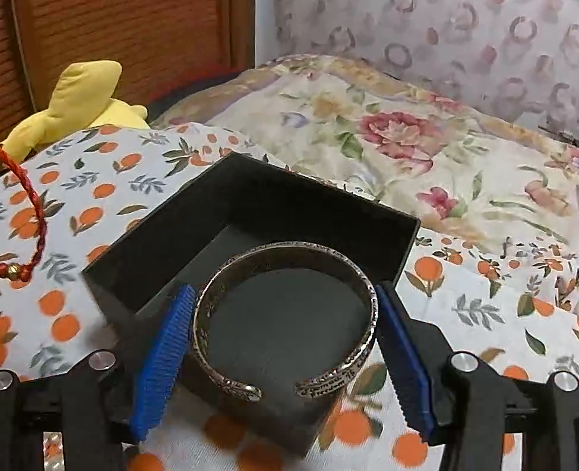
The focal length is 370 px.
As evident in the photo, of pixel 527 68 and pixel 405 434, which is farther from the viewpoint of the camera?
pixel 527 68

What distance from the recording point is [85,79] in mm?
461

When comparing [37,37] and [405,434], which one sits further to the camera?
[37,37]

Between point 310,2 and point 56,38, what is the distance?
161.5cm

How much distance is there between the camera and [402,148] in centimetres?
90.8

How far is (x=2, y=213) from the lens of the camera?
10.39 inches

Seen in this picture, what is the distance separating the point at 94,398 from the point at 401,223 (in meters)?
0.172

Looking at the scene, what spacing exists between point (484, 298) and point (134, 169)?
1.017 ft

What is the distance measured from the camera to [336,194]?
210 millimetres

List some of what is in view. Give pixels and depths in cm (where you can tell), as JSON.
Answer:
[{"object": "box", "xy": [285, 214], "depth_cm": 23.6}, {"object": "silver cuff bangle", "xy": [230, 386]}]

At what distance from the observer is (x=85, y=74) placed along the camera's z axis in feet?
1.503

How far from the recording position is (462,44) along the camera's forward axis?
1536mm

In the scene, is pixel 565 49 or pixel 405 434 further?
pixel 565 49

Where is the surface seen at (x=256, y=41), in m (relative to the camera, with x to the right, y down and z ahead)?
(-0.207, -1.204, 2.059)

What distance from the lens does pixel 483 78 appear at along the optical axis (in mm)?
1593

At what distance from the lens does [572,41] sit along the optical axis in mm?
1198

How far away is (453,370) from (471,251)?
604 millimetres

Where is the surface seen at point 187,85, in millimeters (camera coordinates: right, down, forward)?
(-322, -466, 1049)
